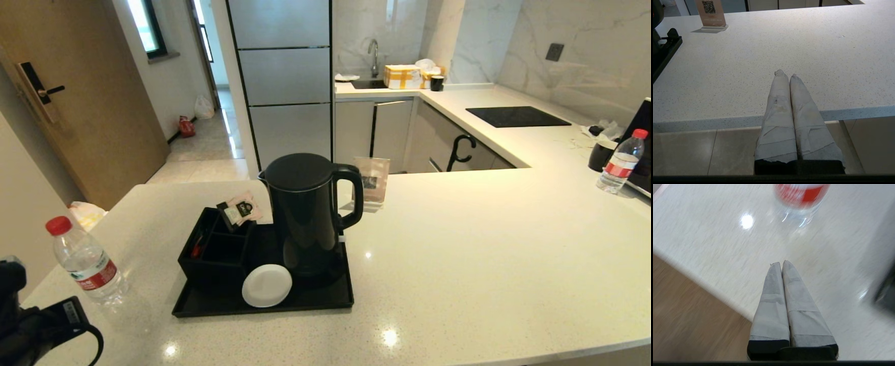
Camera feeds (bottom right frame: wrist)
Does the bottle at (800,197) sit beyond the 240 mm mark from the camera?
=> no
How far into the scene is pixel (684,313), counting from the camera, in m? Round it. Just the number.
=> 1.02
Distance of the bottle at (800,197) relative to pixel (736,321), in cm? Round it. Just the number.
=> 99
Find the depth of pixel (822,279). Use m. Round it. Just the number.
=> 0.24
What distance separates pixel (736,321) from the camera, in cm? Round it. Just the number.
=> 105
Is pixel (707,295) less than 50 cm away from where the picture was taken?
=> no
